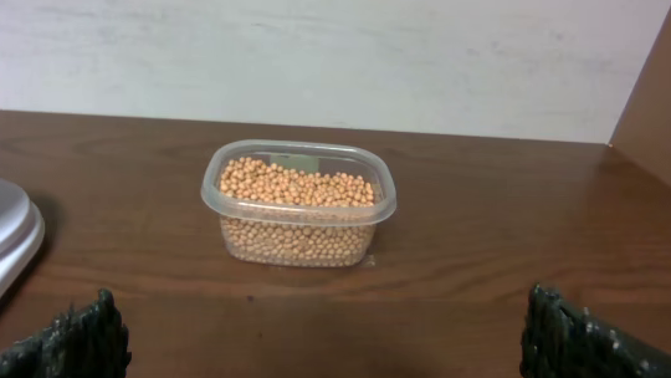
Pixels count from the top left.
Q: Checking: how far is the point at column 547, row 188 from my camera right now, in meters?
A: 0.519 meters
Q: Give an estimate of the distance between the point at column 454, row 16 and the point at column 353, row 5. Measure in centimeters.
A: 14.6 centimeters
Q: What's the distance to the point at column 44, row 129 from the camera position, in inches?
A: 21.1 inches
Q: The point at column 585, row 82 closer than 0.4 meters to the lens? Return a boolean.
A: false
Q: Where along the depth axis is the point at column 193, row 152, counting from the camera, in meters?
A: 0.516 meters
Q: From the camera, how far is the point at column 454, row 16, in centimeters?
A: 57.6 centimeters
